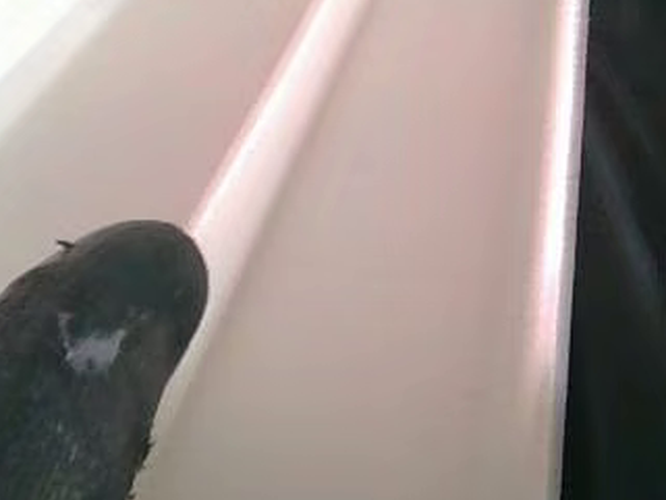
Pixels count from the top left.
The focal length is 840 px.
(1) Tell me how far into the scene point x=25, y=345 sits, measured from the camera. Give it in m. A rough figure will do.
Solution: Roughly 0.07m.
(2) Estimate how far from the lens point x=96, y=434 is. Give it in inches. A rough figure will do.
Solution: It's about 3in away.
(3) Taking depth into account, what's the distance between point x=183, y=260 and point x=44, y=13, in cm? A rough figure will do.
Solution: Estimated: 11cm.
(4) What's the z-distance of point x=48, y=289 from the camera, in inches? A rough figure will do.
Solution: Around 3in.
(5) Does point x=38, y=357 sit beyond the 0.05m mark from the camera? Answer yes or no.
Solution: yes
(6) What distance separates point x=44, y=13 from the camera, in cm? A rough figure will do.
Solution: 18cm.
